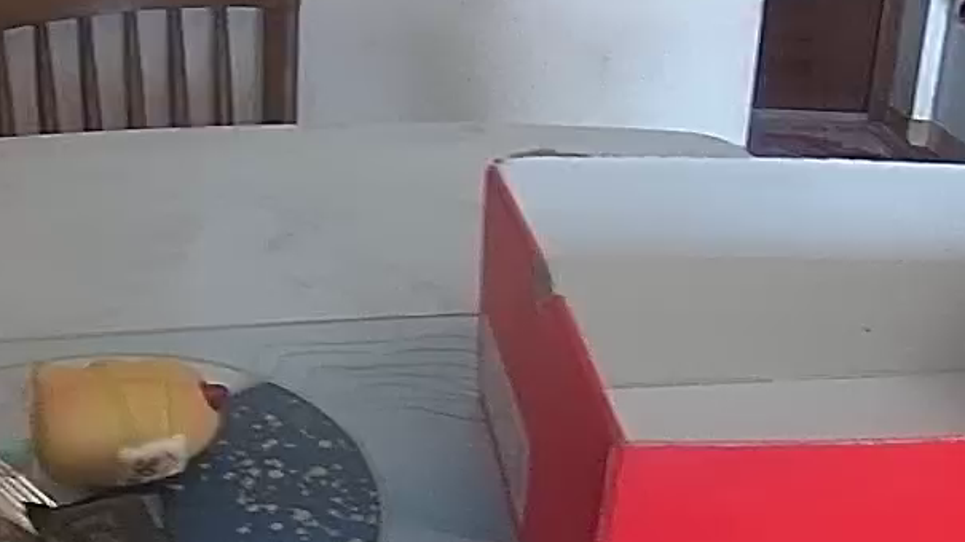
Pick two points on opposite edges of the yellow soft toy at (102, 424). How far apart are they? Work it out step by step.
Real span ≈ 7.3 cm
Edges: (31, 430), (218, 415)
Span in the image = √((218 − 31)² + (430 − 415)²) = 188 px
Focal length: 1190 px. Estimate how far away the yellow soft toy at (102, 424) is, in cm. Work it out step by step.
Distance from the camera = focal length × real span ÷ span in the image = 1190 × 7.3 ÷ 188 = 46.2 cm
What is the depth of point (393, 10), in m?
1.404
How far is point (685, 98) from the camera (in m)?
1.514
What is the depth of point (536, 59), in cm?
146.2
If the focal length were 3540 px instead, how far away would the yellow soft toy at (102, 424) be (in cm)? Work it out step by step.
Distance from the camera = focal length × real span ÷ span in the image = 3540 × 7.3 ÷ 188 = 137.5 cm
